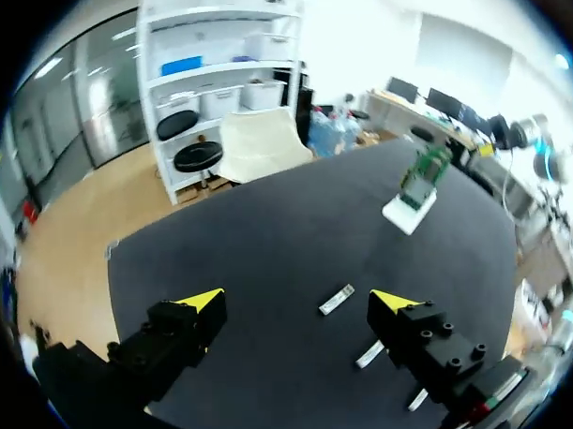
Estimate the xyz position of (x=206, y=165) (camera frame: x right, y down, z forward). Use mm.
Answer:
(-422, -261, 961)

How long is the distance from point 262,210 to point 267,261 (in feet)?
0.363

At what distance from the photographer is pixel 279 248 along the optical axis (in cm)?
30.6

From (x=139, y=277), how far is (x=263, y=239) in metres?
0.220

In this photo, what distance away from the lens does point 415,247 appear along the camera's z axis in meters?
0.318

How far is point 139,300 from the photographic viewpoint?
211 mm

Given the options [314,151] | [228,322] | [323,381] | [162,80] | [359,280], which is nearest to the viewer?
[323,381]

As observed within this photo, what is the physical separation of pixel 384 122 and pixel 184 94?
10.885 ft

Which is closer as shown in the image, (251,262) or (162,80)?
(251,262)

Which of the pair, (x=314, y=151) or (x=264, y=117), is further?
(x=314, y=151)

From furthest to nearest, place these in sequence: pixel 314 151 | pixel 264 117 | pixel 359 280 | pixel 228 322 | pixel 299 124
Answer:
pixel 314 151 > pixel 299 124 > pixel 264 117 > pixel 359 280 > pixel 228 322

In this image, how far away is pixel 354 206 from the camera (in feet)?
1.283

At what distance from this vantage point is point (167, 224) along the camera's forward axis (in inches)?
12.60

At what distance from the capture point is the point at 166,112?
0.949 metres

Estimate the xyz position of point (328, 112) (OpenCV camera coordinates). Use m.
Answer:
(0.557, -1.391, 2.392)

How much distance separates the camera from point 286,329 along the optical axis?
0.216m

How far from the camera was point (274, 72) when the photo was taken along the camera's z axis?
159.1 cm

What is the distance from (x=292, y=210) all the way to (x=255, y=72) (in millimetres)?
1815

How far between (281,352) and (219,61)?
1890 millimetres

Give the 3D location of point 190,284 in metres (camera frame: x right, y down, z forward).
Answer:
(-0.138, 0.098, 0.247)

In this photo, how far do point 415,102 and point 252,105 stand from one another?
2.724m

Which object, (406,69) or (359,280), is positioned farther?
(406,69)

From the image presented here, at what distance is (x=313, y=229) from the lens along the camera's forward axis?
0.338 meters
